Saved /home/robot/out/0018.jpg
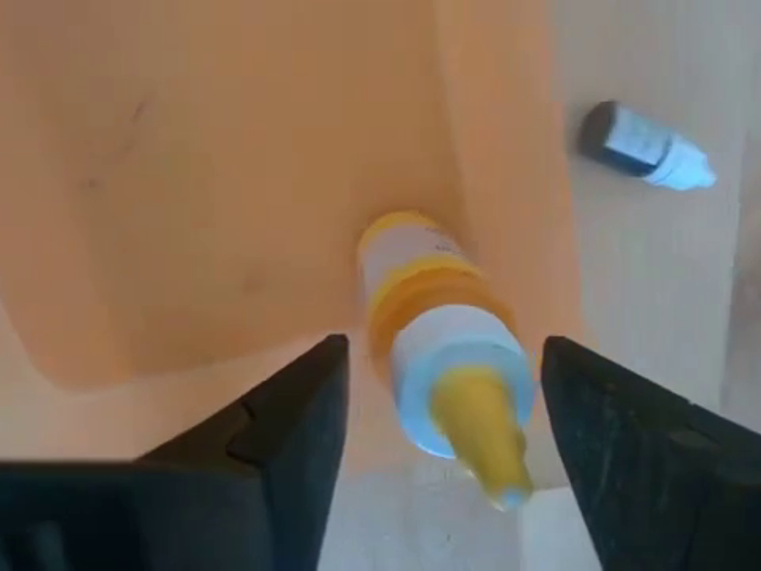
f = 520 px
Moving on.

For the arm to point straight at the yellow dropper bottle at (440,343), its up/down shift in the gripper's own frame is 1.3 centimeters up.
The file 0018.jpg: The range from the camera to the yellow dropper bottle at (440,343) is 9.4 centimeters.
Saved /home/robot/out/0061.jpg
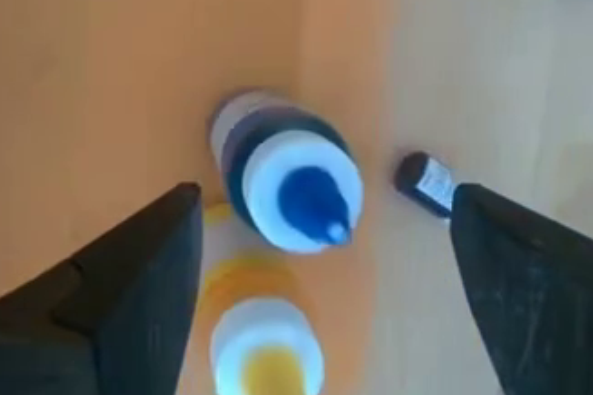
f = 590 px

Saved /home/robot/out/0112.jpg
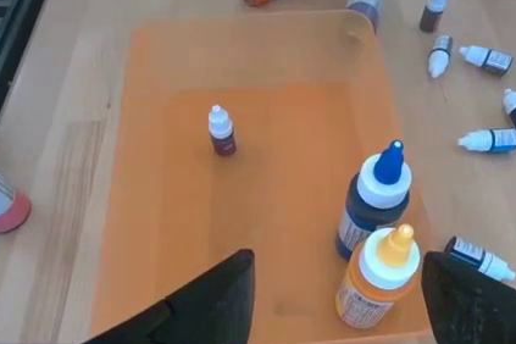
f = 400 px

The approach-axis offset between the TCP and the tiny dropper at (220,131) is 20.2 centimeters.
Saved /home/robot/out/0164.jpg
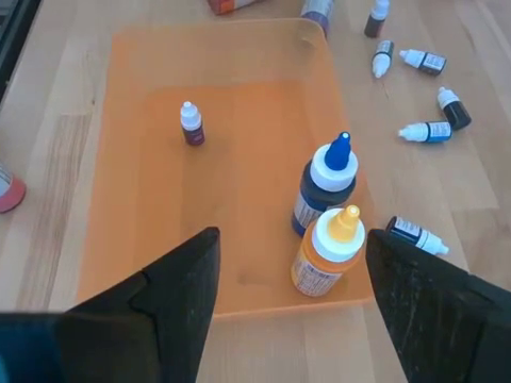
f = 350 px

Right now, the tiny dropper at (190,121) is 21.5 centimeters from the gripper tips.
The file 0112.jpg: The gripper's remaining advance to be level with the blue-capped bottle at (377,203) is 10.3 centimeters.
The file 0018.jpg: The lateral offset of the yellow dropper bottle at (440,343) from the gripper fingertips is 0.2 centimeters to the left.
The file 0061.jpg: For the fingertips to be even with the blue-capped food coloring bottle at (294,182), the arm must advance 2.3 centimeters.
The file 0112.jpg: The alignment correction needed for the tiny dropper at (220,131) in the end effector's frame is 7.6 centimeters to the left and 0.5 centimeters up.
